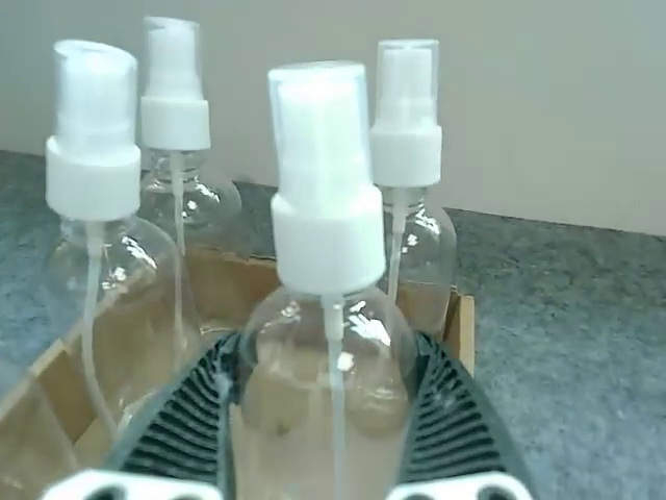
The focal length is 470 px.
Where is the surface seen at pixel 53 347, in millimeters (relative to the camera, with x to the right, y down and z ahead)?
(-108, 36, 175)

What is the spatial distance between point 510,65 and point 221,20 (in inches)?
7.71

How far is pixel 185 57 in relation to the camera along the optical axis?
153mm

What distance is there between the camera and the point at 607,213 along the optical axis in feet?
1.089

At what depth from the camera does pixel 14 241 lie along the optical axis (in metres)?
0.302

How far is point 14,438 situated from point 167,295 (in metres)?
0.072

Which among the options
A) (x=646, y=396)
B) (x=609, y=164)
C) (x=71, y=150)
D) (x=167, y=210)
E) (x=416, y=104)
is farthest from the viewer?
(x=609, y=164)

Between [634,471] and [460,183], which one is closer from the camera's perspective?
[634,471]

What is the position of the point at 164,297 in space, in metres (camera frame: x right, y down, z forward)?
(-0.058, 0.015, 0.151)

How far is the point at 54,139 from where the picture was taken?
119mm

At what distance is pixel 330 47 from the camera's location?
317 mm

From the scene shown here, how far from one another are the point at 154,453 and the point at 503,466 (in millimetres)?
59

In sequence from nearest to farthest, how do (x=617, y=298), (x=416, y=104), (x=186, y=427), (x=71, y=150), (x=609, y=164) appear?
(x=186, y=427), (x=71, y=150), (x=416, y=104), (x=617, y=298), (x=609, y=164)

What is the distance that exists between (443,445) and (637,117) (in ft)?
0.961

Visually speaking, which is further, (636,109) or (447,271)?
(636,109)

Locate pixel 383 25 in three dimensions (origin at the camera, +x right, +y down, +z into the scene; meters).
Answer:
(0.025, -0.145, 0.303)

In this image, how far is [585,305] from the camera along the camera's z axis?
26.6 centimetres

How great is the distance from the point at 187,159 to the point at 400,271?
83 millimetres

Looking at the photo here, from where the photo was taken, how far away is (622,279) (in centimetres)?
28.7

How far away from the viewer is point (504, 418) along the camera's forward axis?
20.4cm

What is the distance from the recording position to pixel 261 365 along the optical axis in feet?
0.347

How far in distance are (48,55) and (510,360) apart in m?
0.398

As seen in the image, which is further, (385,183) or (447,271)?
(447,271)
